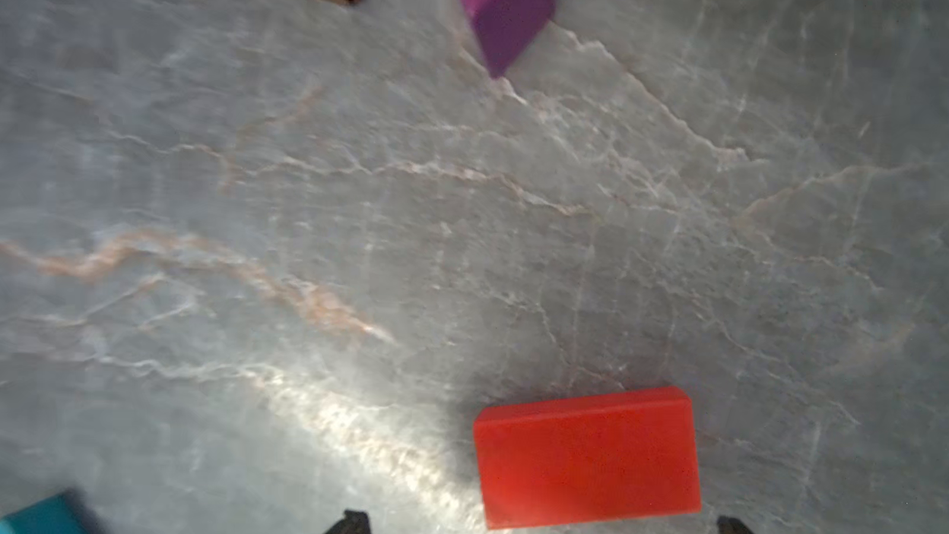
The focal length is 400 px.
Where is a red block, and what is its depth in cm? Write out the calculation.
Position in the image: (596, 458)
Edge pixels: (480, 471), (695, 448)
Span in the image = sqrt((695 - 480)**2 + (471 - 448)**2) = 216 px
Real span ~ 5.7 cm
Depth = focal length * real span / span in the image = 400 * 5.7 / 216 = 10.6 cm
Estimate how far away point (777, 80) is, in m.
0.11
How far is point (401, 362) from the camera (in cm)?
12.4
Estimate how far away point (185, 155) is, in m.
0.13
